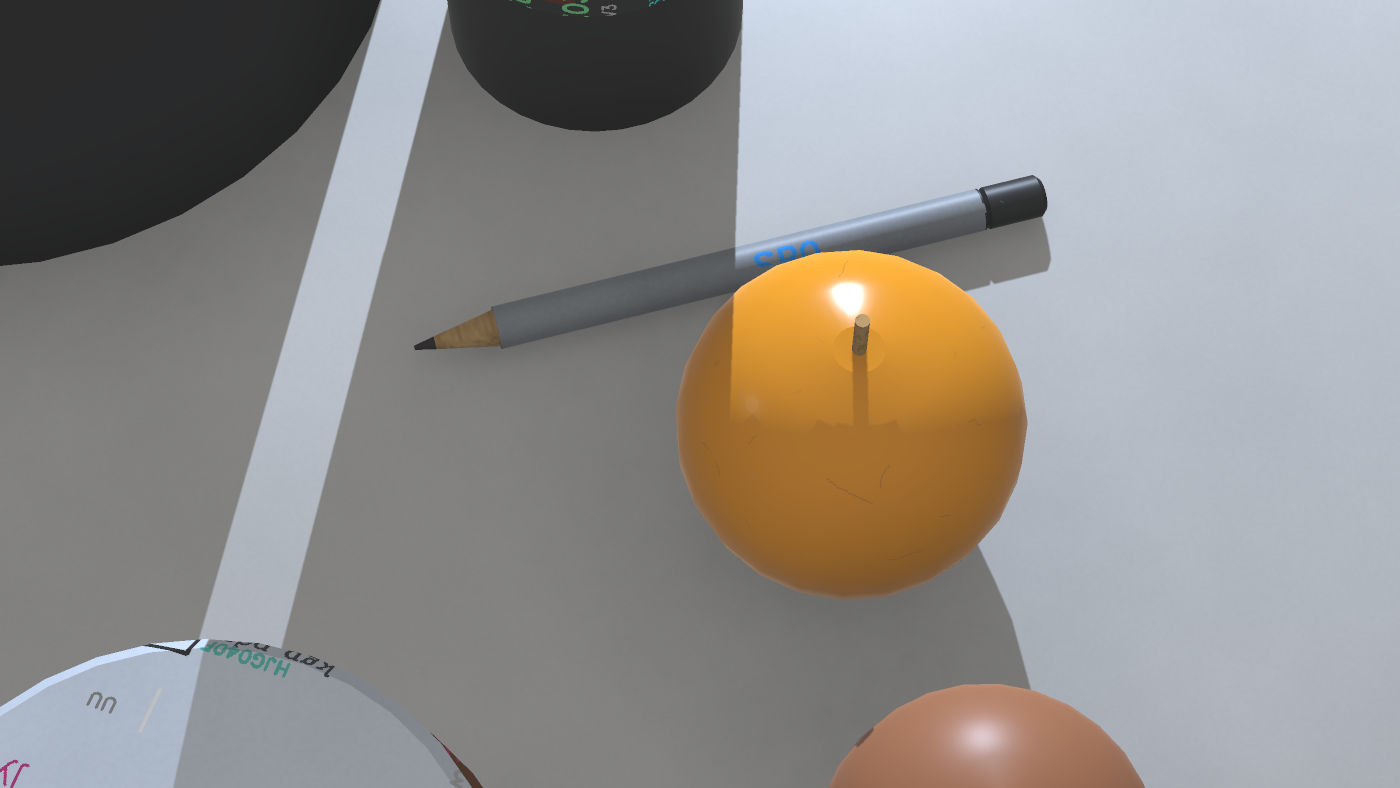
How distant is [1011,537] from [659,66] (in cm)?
11.4

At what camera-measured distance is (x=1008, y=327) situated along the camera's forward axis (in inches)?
20.84

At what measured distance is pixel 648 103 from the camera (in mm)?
544

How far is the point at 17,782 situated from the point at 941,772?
0.152 m

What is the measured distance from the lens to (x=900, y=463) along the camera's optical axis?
0.459 m

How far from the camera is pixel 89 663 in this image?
0.350 metres

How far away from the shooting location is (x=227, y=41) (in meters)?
0.505

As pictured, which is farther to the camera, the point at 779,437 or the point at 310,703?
the point at 779,437

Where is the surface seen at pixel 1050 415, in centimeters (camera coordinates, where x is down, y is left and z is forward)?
(0.4, -6.6, 52.1)

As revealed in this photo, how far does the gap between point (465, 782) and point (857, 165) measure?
0.231 m

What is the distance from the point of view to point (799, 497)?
0.461 meters

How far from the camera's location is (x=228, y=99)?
0.519 m

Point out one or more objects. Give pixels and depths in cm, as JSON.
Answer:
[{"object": "pen", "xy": [743, 266], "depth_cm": 52.6}]

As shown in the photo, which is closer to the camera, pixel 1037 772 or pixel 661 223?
pixel 1037 772

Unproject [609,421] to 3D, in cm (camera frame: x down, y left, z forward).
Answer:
(0.5, 1.7, 52.0)

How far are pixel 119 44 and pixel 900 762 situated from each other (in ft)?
0.610

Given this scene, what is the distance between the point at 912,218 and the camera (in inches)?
20.88
